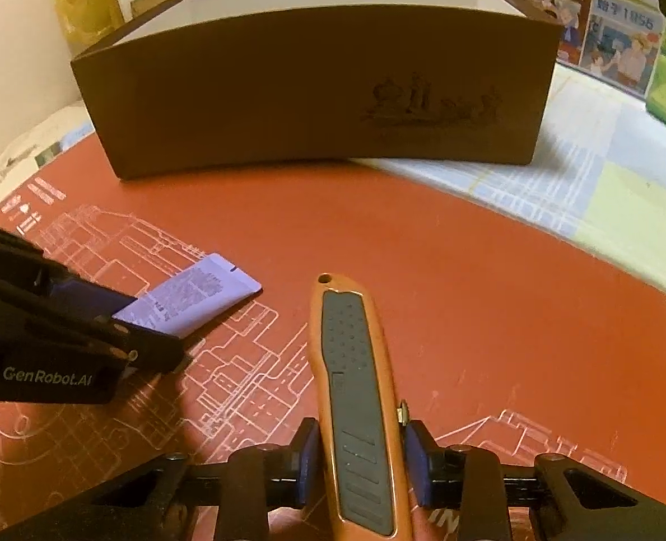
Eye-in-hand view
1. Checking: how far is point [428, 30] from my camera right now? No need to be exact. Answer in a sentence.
Point [428, 30] sits 22 cm from the camera.
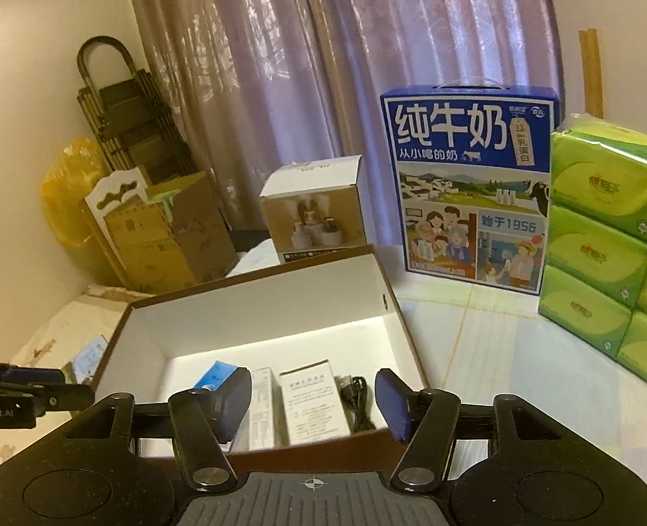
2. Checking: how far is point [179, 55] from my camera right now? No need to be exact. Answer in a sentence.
Point [179, 55] sits 147 cm from the camera.
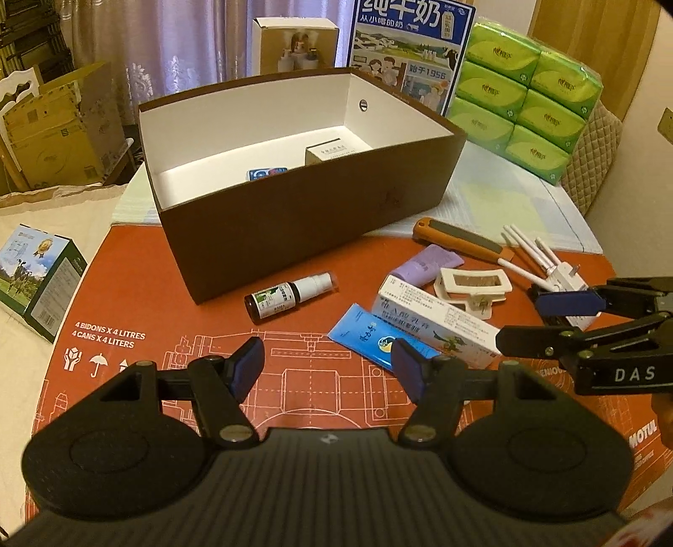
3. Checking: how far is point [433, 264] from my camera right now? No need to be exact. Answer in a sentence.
Point [433, 264] sits 32 cm from the camera.
